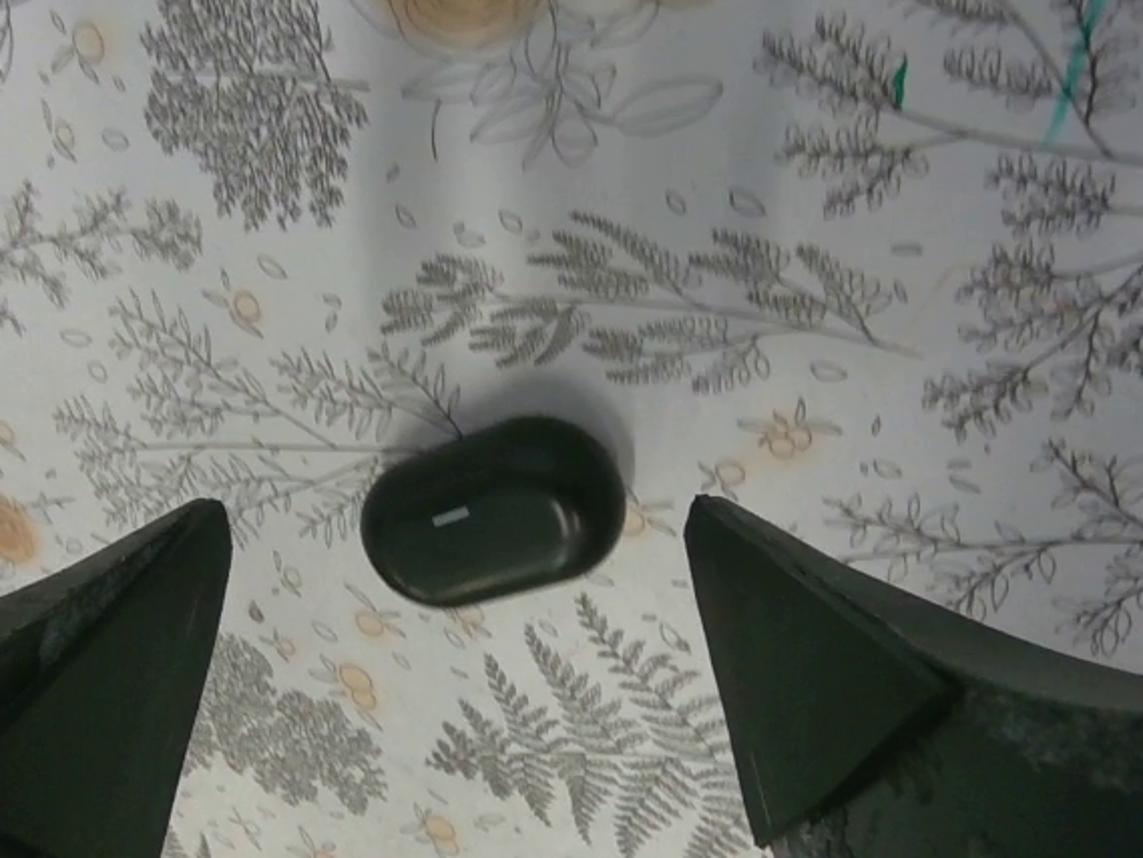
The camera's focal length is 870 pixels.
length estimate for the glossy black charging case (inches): 2.4
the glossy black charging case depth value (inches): 7.4
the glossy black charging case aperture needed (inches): 1.4
